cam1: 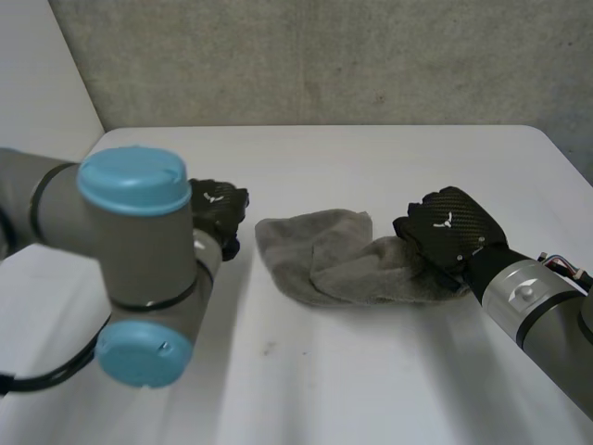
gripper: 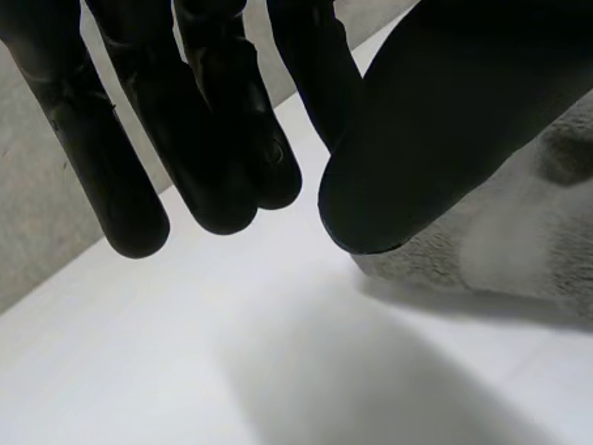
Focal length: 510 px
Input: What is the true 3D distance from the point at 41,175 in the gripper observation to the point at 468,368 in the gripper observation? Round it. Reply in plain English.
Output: About 56 centimeters.
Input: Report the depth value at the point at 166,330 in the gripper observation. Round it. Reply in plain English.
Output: I'd say 40 centimeters.
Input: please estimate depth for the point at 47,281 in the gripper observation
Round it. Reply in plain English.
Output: 65 centimeters, roughly.
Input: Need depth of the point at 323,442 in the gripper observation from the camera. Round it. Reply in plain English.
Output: Roughly 24 centimeters.
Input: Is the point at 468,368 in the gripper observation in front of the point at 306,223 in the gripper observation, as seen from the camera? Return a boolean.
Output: True
